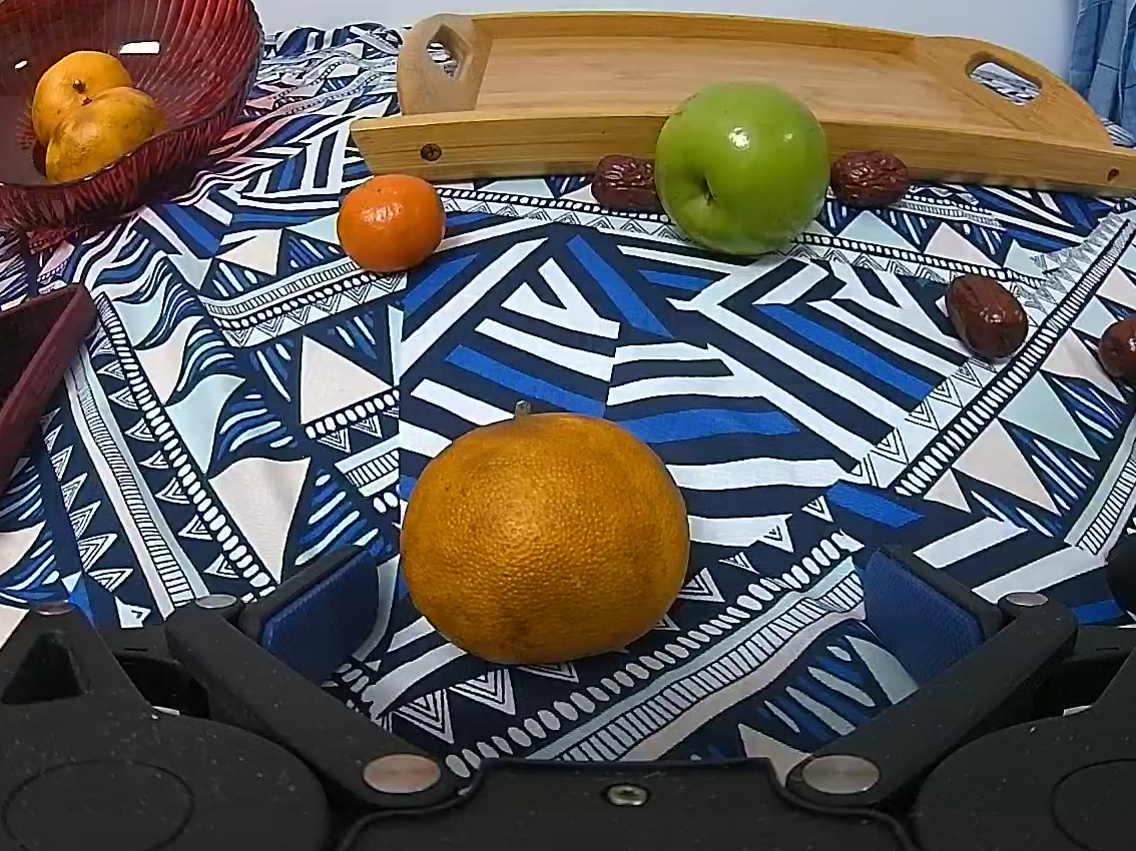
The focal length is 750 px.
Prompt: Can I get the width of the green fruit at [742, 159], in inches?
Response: approximately 2.2 inches

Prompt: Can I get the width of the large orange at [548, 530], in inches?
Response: approximately 1.9 inches

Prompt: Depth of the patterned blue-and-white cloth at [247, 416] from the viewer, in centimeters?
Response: approximately 18.1 centimeters

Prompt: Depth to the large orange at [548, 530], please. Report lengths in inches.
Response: approximately 4.3 inches

